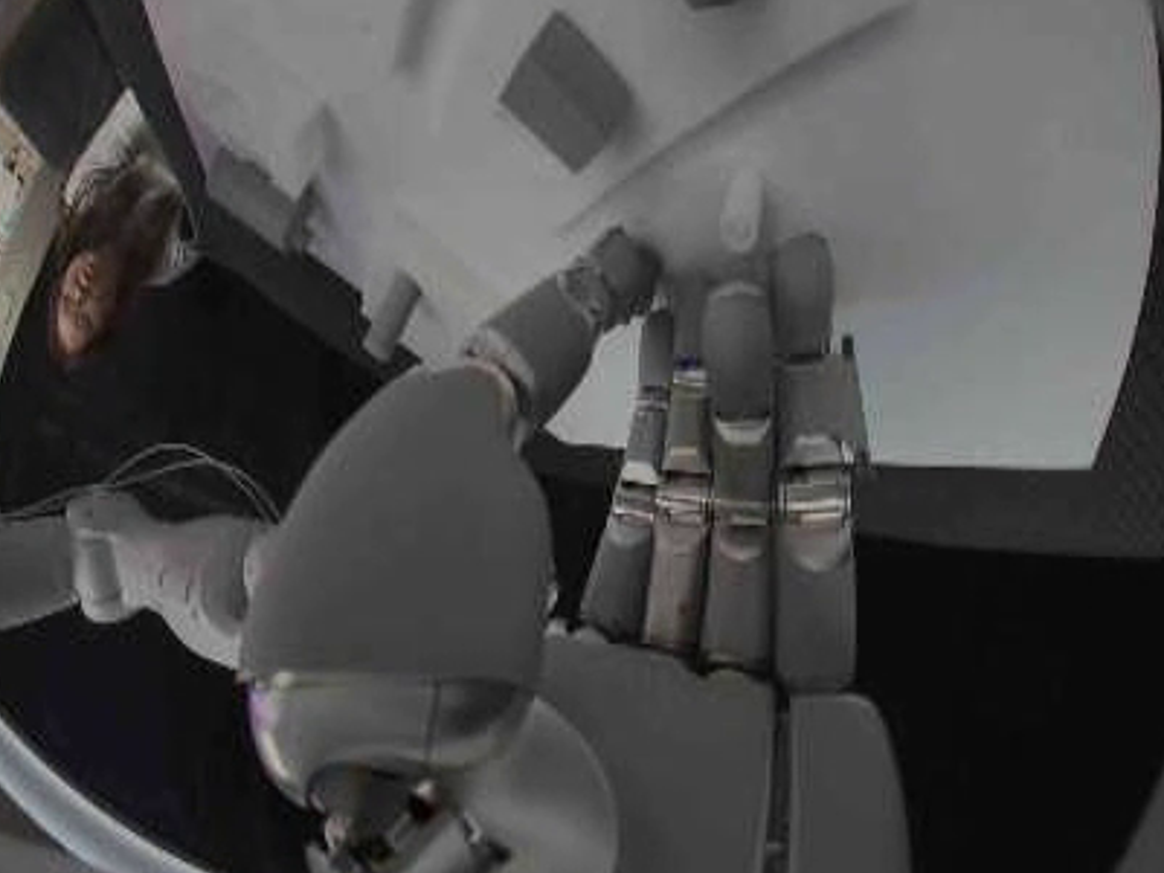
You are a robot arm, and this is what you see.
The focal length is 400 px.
### Can you estimate how wide the grey blocks actually is, in cm?
2.2

### What distance is the grey blocks from the camera at, in cm?
6.4

